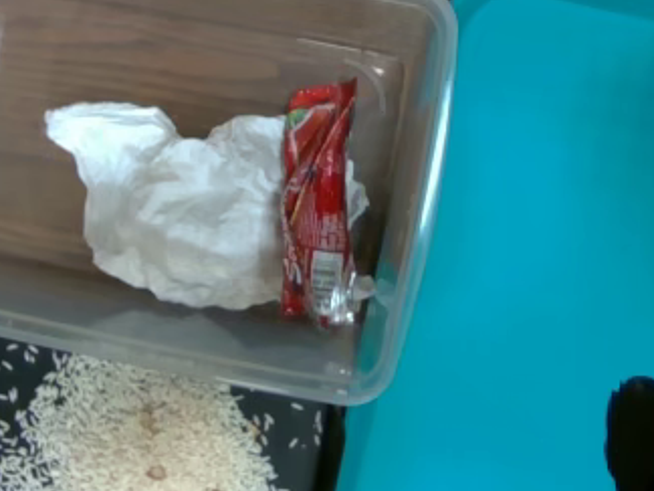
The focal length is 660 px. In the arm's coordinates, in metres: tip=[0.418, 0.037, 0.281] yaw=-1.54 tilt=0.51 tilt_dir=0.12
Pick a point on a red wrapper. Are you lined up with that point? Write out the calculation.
Red wrapper: pixel (321, 108)
Spot straight below the gripper: (321, 257)
Error right in the picture ≈ -0.001 m
Error up in the picture ≈ 0.080 m
Picture right, in the arm's axes = (cos(yaw), sin(yaw)) = (cos(-1.54), sin(-1.54)) = (0.031, -1.000)
Picture up, in the arm's axes = (-sin(yaw), cos(yaw)) = (1.000, 0.031)
Move = error right × picture right + error up × picture up = -0.001 × (0.031, -1.000) + 0.080 × (1.000, 0.031) = (0.080, 0.003) m
Goal = tip + move = (0.418, 0.037) + (0.080, 0.003) = (0.498, 0.040) m
Length of the move = √(0.080² + 0.003²) = 0.080 m
Lined up (within 0.02 m)? 0.080 ≥ 0.02, so no
